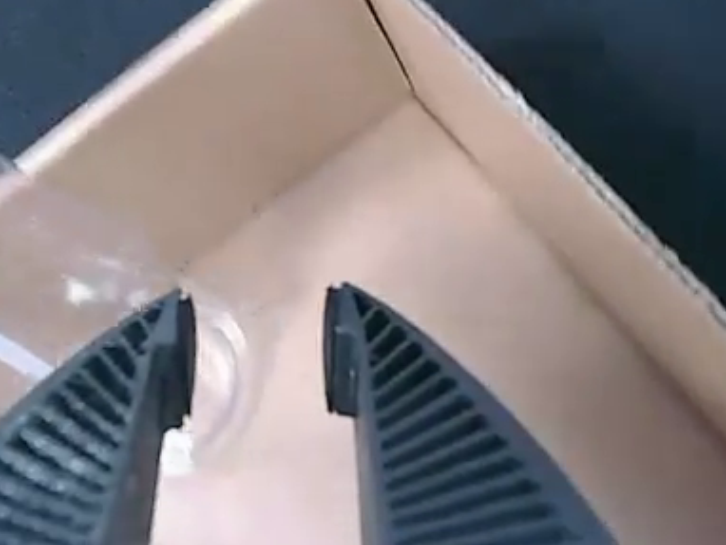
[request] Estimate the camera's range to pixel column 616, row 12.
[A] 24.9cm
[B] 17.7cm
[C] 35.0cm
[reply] B
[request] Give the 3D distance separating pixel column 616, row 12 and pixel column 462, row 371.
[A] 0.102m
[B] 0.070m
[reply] A
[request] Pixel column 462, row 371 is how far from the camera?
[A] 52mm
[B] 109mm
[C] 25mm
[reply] B
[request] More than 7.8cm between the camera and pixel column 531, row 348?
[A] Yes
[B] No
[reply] A
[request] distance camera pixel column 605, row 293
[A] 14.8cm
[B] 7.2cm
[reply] A
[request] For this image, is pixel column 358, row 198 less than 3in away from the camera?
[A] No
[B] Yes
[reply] A
